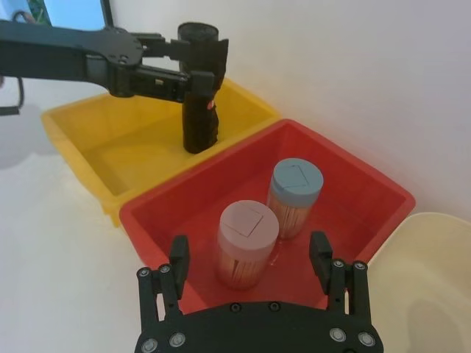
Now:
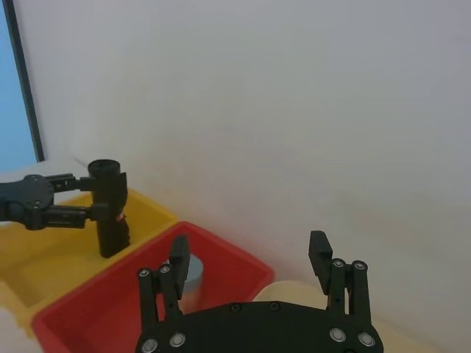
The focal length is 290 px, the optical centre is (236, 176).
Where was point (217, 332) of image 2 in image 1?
on the gripper
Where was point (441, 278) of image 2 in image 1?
out of view
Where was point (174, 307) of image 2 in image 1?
on the gripper
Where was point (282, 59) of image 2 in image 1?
out of view
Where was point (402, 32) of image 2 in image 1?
out of view
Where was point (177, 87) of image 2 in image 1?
out of view
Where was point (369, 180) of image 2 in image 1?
out of view
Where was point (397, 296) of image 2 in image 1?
out of view
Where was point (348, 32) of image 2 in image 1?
out of view
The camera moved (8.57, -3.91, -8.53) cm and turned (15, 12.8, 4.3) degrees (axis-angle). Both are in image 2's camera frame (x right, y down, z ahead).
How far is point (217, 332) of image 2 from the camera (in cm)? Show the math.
In image 1: it moves with the camera, so can't triangulate
Depth by eye ~ 10.3 cm
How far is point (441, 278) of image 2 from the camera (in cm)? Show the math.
In image 1: out of view, so can't triangulate
Depth by eye ~ 31.4 cm
